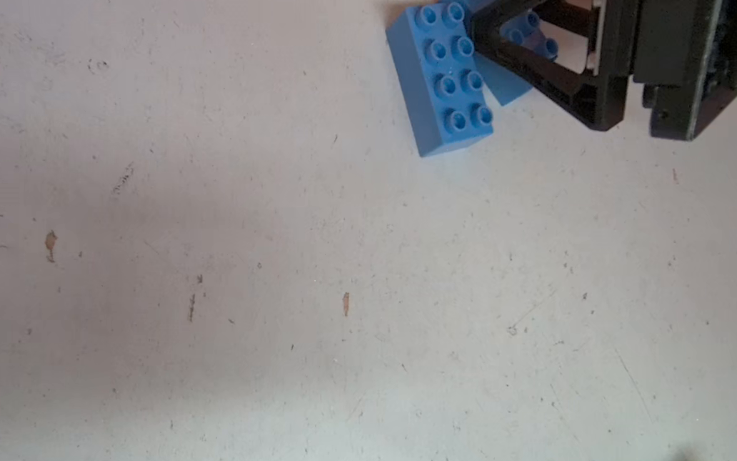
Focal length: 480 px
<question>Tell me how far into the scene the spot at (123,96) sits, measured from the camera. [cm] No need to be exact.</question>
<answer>18</answer>
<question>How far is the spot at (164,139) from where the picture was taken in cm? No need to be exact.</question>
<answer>19</answer>
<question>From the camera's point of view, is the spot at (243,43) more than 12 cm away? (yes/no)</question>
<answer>yes</answer>
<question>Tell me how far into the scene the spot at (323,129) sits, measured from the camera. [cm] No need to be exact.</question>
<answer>23</answer>
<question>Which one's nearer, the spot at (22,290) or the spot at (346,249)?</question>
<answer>spot at (22,290)</answer>
